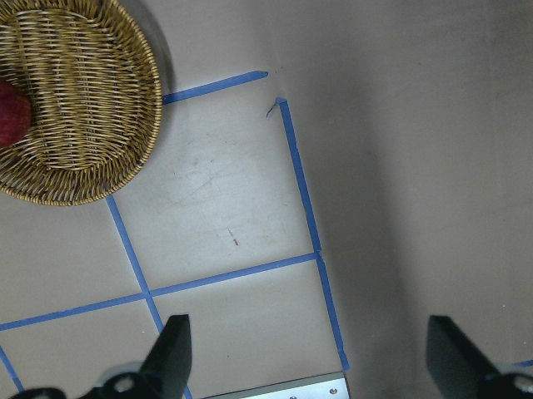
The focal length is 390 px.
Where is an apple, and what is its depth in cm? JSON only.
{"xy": [15, 107], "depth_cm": 39.8}
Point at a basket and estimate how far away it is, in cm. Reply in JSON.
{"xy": [78, 56], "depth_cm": 42.2}
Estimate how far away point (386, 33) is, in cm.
42.6
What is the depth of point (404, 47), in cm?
43.1
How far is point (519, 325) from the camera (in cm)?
53.4
